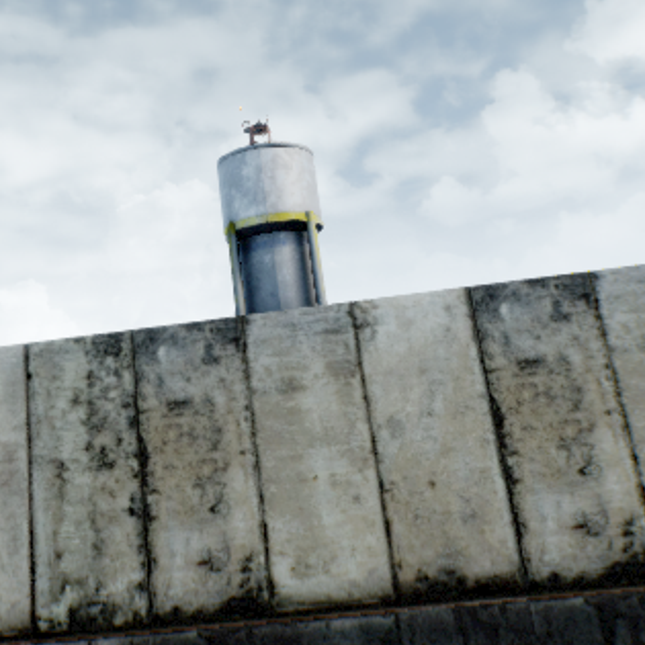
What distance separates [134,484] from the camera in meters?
7.04

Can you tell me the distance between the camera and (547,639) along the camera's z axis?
684 centimetres

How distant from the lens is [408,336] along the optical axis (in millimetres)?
7148

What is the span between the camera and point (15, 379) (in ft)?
23.5

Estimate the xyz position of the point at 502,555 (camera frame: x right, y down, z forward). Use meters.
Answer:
(1.68, 2.19, 6.94)

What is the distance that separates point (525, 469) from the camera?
7.01 meters

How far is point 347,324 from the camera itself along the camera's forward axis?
7168 mm

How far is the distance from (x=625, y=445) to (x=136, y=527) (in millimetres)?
4978

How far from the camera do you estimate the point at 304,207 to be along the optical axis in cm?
2560

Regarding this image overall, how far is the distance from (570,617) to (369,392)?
2692mm

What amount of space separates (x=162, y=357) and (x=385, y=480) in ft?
8.70

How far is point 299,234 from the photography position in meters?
25.9

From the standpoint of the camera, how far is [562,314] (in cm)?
715

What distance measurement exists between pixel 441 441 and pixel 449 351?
909 millimetres

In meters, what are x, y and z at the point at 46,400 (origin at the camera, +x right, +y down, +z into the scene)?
(-3.07, 0.84, 7.14)

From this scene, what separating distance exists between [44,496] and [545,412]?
17.3ft

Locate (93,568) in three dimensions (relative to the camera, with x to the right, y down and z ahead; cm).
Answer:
(-240, 249, 697)

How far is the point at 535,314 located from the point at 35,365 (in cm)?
543
